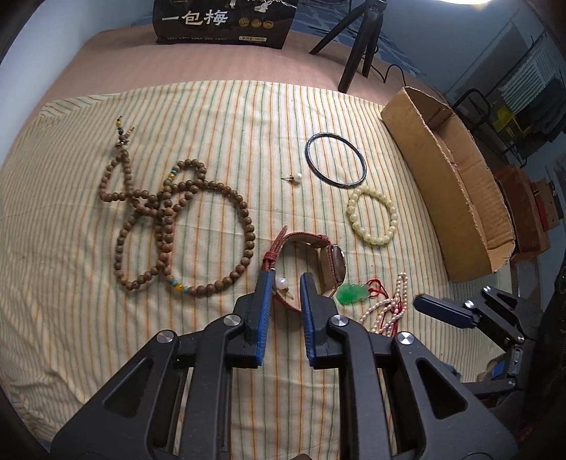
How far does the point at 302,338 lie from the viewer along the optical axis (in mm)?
143

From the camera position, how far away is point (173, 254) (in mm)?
140

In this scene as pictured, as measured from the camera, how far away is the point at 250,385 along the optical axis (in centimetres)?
12.2

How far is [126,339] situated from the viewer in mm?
109

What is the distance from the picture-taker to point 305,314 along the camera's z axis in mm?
84

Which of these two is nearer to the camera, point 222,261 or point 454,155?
point 222,261

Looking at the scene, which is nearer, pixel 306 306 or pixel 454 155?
pixel 306 306

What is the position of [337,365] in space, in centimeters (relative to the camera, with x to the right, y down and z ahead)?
(1.9, 5.1, 6.5)

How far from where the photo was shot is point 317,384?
13.2 cm

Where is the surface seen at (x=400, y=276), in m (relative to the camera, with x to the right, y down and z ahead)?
(0.109, 0.051, 0.180)

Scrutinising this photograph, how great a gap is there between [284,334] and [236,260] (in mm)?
64

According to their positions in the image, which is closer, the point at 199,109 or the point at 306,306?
the point at 306,306

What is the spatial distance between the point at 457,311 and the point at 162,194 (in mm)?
243

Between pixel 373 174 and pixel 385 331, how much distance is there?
16.0 cm

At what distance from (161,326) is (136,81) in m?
0.286

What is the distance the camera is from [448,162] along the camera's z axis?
0.562 feet

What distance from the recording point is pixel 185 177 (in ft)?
0.533

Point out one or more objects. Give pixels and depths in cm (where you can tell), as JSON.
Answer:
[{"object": "cream bead bracelet", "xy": [350, 212]}, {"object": "dark bangle", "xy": [331, 134]}, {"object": "wooden bead string", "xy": [251, 230]}, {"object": "pearl earring", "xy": [282, 283], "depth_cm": 15.0}, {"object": "striped cloth", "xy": [212, 117], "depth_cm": 19.1}, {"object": "red-strapped watch", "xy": [334, 264], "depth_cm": 14.8}]
